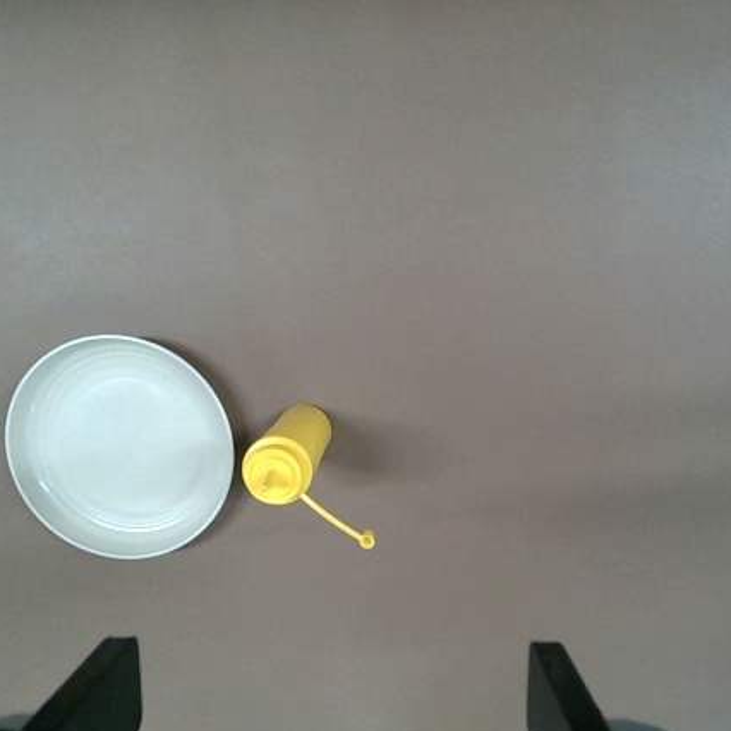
Question: What does the beige plate measure across?
A. 120 millimeters B. 198 millimeters
Answer: B

Question: What depth would a depth sensor at the camera report for the yellow squeeze bottle?
A. 288 millimeters B. 430 millimeters
Answer: B

Question: Could you estimate how far the beige plate is from the camera?
A. 980 millimeters B. 588 millimeters C. 2721 millimeters D. 1633 millimeters
Answer: B

